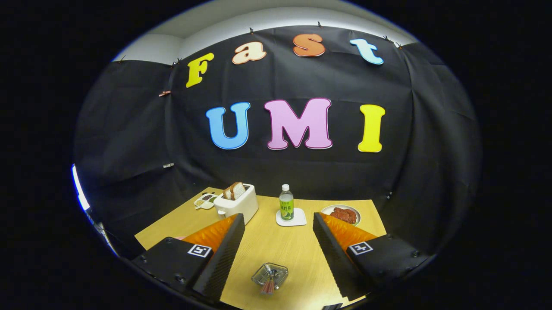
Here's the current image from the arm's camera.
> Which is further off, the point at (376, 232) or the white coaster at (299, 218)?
The white coaster at (299, 218) is further.
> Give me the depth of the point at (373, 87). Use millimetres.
572 mm from the camera.
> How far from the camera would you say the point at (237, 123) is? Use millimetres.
Somewhere near 817 mm.
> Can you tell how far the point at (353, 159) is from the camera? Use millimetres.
Looks like 739 mm.
